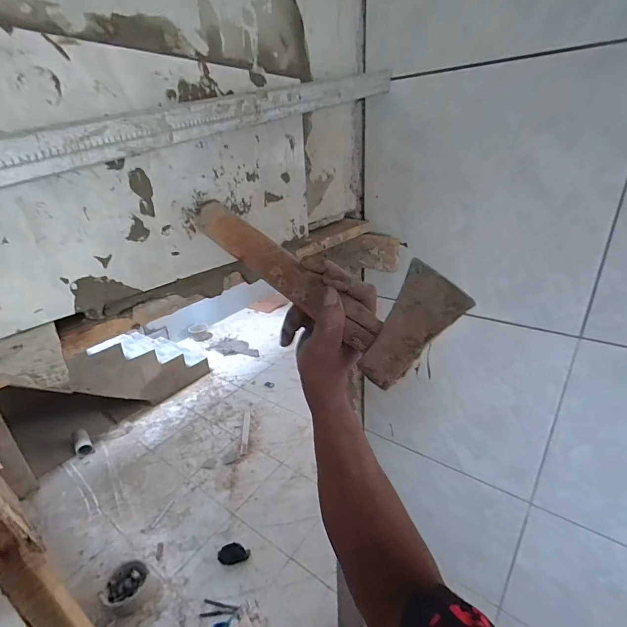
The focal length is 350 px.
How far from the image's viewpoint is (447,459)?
0.855 metres

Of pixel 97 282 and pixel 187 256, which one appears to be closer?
pixel 97 282

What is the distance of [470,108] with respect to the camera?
549 millimetres

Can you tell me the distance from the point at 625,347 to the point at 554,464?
28.6 centimetres

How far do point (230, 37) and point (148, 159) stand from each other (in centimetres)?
18.7

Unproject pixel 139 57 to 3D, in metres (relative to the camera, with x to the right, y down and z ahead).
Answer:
(-0.154, -0.227, 0.313)

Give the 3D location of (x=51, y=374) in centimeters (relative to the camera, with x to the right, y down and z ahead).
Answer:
(-18.0, 4.2, 24.3)

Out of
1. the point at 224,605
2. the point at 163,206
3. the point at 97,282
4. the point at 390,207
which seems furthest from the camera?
the point at 224,605

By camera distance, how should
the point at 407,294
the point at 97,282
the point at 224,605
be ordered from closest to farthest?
the point at 407,294 < the point at 97,282 < the point at 224,605

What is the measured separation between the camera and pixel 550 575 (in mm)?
822

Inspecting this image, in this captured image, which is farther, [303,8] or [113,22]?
[303,8]

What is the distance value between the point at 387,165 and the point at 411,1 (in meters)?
0.234

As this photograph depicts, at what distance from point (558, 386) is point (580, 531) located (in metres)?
0.340

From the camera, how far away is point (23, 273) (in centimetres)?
27.9

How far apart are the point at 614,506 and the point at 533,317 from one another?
413 mm

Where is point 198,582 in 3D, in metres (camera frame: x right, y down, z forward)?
(-0.694, 1.618, 2.126)

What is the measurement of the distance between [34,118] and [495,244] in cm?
62.0

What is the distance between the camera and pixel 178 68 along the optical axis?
1.121 feet

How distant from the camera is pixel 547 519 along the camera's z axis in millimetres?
759

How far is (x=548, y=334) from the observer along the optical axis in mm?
612

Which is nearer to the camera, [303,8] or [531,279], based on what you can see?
[303,8]

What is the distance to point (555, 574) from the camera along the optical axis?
2.662 feet

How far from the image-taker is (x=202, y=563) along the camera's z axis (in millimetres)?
2204
